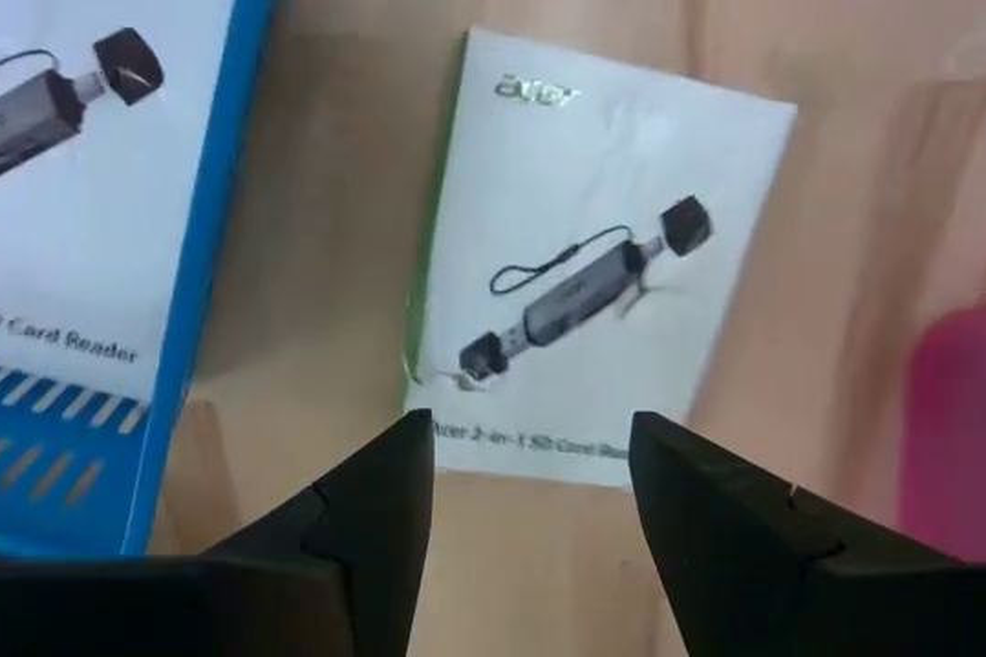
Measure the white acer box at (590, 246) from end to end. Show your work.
Actual span ≈ 12.2 cm
Edge pixels: (536, 477), (633, 66)
Span in pixels = √((633 − 536)² + (477 − 66)²) = 422 px
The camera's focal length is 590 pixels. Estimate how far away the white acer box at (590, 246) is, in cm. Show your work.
Depth = focal length × actual span ÷ span in pixels = 590 × 12.2 ÷ 422 = 17.1 cm
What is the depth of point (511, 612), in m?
0.22
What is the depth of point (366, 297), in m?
0.17
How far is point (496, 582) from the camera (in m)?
0.21
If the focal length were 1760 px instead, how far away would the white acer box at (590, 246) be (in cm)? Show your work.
Depth = focal length × actual span ÷ span in pixels = 1760 × 12.2 ÷ 422 = 50.9 cm
